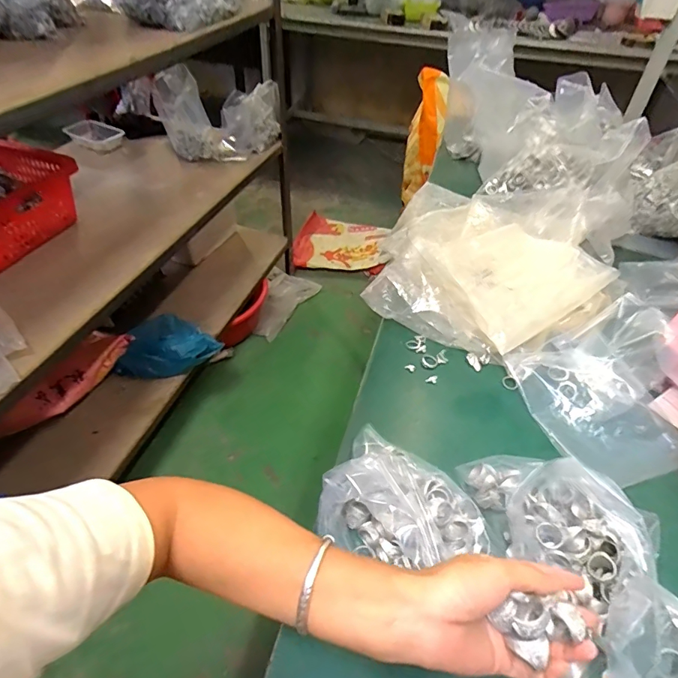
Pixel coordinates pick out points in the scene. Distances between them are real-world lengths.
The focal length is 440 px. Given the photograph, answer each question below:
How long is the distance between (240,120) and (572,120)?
85.5 cm

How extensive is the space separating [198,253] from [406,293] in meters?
1.05

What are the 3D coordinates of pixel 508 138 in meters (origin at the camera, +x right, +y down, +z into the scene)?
(0.392, -0.465, 1.023)

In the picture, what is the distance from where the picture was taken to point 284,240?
5.309 ft

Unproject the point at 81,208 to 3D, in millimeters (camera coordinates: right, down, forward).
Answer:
(-642, -326, 1100)

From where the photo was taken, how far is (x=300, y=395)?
1.43m

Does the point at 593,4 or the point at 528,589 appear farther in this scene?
the point at 593,4

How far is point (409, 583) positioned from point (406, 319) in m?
0.41

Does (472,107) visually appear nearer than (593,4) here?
Yes

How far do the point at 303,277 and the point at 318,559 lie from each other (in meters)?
1.55

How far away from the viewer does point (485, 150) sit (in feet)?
3.37

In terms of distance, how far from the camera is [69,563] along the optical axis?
238mm

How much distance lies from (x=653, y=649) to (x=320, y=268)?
1622mm

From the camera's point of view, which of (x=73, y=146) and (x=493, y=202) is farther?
(x=73, y=146)

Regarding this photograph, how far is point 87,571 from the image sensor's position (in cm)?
24.7

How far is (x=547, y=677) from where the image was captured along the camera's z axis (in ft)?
0.97

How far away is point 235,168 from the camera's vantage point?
1.24 m

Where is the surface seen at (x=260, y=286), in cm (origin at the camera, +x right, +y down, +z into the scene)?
(-26.6, -18.0, 150.6)

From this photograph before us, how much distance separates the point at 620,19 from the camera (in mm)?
2040

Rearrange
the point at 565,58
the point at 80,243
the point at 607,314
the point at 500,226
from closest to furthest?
1. the point at 607,314
2. the point at 500,226
3. the point at 80,243
4. the point at 565,58

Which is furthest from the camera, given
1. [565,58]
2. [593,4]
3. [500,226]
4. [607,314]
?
[593,4]

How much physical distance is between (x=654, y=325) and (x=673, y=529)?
0.28 metres

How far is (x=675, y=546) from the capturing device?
19.05 inches
